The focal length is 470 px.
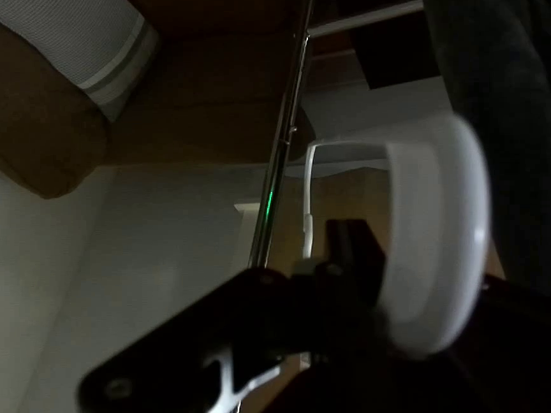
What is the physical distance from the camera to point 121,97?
1408 millimetres

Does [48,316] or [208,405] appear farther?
[48,316]

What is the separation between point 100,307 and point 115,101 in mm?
669

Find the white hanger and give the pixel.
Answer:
(436, 238)

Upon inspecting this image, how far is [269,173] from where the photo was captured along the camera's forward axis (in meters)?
0.670

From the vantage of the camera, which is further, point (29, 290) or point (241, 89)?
point (29, 290)

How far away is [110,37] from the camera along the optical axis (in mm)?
1295

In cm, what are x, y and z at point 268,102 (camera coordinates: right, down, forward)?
(-2.1, -27.6, 124.0)

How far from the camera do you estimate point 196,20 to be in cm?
133.9

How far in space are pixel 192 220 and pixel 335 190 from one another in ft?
1.696

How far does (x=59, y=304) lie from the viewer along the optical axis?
5.107 ft

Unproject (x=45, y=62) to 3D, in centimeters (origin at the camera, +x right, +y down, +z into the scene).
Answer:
(-62.5, -39.3, 124.4)

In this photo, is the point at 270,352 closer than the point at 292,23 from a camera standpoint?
Yes

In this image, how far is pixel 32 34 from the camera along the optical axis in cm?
117.2

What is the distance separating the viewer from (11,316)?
1.407 metres

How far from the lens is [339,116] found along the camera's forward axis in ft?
5.261

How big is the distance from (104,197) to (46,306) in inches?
16.74

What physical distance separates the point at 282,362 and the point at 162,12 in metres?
1.396
